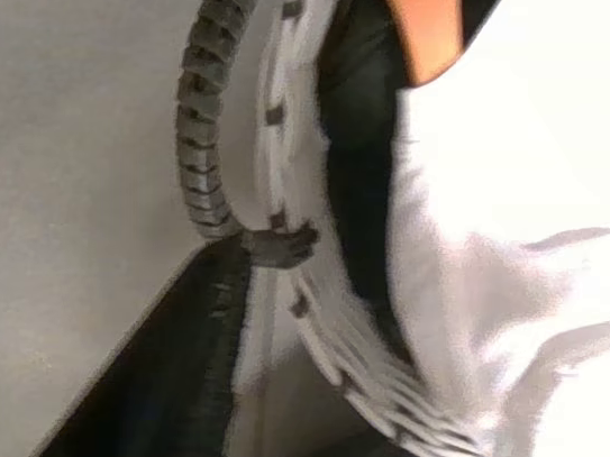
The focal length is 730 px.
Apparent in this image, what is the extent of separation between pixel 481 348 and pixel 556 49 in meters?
0.136

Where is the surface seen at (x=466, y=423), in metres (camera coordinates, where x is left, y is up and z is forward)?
(-0.079, -0.094, 0.342)

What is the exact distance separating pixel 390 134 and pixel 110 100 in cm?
36.5

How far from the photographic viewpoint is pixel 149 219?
649 mm

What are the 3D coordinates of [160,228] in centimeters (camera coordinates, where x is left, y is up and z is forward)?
(12.2, -0.1, 65.2)

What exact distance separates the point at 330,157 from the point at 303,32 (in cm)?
6.5

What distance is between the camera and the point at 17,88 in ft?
2.010

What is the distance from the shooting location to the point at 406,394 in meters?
0.346

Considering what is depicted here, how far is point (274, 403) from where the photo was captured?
26.75 inches

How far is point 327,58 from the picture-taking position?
11.97 inches

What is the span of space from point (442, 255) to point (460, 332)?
0.038 meters

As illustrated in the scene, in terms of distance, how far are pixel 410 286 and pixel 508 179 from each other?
0.214 ft

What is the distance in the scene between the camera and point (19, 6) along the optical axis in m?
0.597

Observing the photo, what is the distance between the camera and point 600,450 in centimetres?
33.2

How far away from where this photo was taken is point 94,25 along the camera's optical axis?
0.605 meters

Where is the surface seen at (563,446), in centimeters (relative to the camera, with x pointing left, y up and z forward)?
(-12.2, -10.2, 32.7)

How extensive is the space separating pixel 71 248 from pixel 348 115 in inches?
15.76

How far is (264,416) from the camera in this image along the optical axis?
0.680 meters
